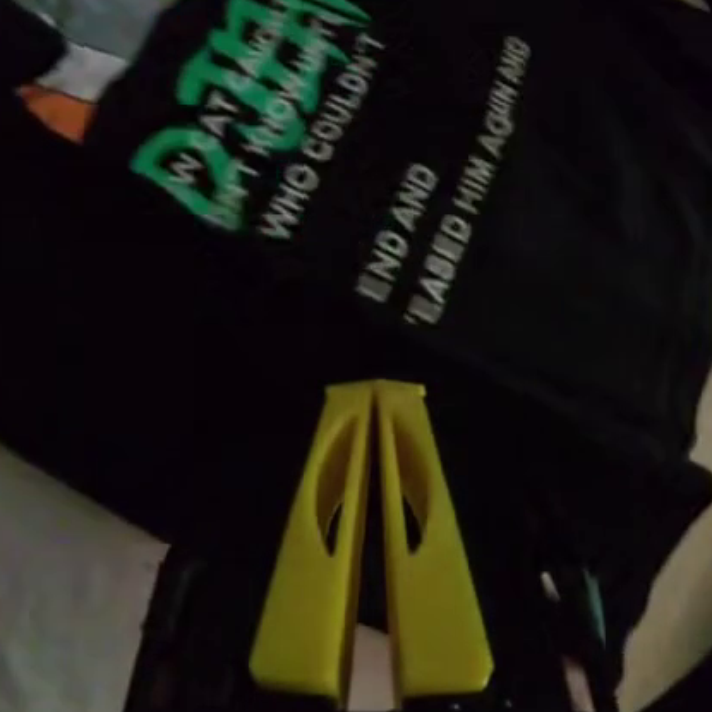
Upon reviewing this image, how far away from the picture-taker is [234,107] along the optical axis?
0.21 metres

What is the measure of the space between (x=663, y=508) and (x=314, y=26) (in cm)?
30.9

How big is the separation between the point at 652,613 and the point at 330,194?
0.29m

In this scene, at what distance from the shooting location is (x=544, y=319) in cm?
21.9

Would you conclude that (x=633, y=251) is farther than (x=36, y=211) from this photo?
Yes

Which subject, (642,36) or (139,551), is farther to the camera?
(642,36)

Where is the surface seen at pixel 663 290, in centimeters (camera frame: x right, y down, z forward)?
(16.9, -3.9, 23.3)

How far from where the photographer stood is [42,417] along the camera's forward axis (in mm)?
183

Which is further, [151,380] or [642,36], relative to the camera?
[642,36]

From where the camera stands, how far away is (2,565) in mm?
180

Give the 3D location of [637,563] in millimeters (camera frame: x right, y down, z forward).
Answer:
(152, 109, 218)

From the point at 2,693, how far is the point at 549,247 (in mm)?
364

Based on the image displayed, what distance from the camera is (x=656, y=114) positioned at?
245mm

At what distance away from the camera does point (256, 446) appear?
0.20 meters

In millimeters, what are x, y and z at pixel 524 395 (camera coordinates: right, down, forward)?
(77, 17, 213)

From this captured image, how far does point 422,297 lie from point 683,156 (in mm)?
204

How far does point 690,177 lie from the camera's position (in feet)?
0.81

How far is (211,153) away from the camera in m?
0.20

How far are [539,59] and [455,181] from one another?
0.10m

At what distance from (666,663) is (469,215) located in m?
0.30

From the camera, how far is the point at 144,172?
199 mm
